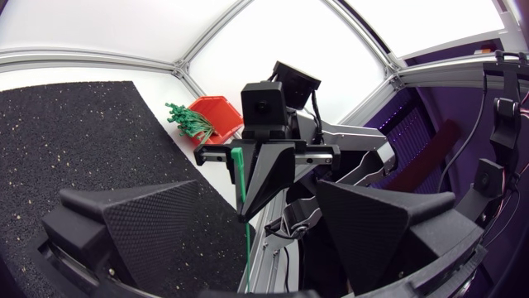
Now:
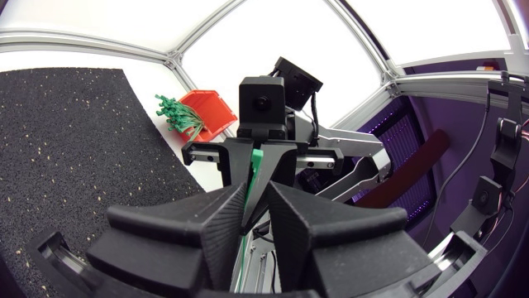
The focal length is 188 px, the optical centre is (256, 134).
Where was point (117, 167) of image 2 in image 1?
[133, 171]
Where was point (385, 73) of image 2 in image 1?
[388, 66]
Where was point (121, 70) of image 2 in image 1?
[131, 82]
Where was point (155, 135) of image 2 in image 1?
[168, 141]
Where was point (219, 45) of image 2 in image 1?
[224, 51]
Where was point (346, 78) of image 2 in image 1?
[350, 74]
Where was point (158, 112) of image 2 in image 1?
[169, 120]
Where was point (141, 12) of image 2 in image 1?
[146, 26]
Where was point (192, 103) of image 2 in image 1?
[201, 109]
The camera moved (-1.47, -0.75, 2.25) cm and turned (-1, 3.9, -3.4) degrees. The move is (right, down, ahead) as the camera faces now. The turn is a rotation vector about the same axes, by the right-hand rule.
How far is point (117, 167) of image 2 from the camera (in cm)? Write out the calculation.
In image 1: (133, 171)
Lens distortion: too large to triangulate
Depth by eye ≈ 27.1 cm
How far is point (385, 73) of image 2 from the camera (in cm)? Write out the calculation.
In image 1: (388, 66)
Lens distortion: too large to triangulate
Depth by eye ≈ 65.2 cm
